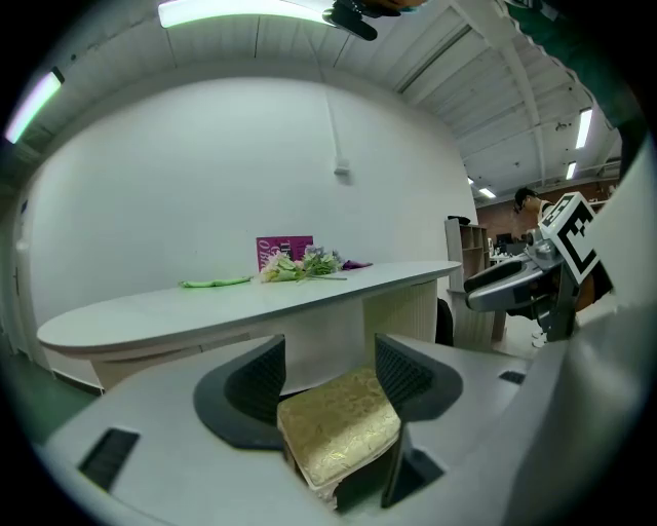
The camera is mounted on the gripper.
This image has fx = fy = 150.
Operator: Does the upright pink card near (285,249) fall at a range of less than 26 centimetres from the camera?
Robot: No.
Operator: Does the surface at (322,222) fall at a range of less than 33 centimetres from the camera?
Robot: No.
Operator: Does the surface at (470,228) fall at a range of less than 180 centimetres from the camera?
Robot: Yes.
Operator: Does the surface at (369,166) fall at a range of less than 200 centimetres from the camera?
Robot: Yes.
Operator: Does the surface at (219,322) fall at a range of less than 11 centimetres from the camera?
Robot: No.
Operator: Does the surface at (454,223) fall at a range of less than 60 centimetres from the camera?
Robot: No.
